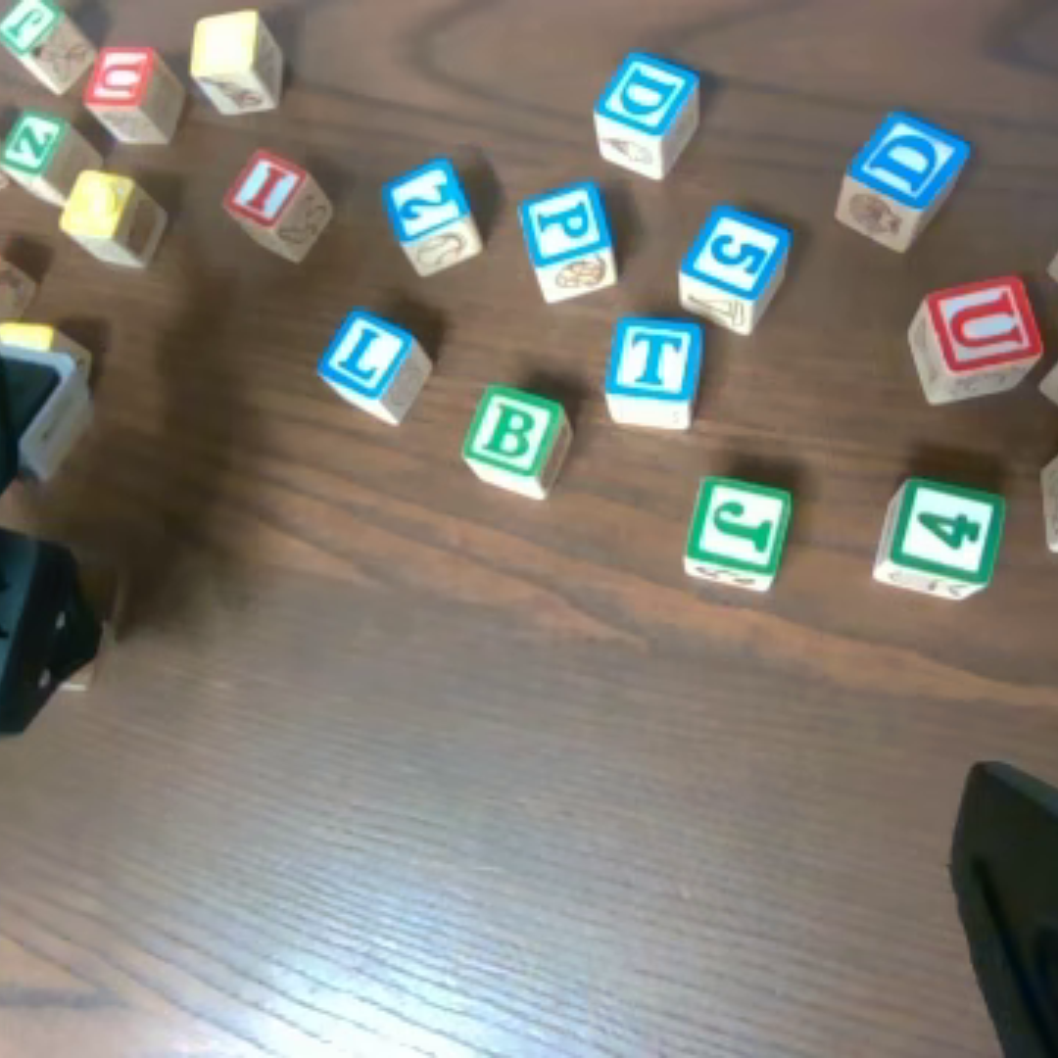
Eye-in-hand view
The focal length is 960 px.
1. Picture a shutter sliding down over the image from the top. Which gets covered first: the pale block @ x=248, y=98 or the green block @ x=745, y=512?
the pale block
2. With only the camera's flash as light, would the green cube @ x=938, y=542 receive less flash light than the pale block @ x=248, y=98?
no
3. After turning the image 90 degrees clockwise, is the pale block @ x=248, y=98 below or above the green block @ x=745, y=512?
above
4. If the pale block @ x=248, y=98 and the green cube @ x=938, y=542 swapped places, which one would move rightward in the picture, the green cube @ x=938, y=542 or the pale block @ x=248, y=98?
the pale block
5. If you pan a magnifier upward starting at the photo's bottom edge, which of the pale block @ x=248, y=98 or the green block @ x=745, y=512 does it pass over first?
the green block
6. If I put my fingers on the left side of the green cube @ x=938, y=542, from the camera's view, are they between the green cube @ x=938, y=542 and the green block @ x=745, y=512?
yes
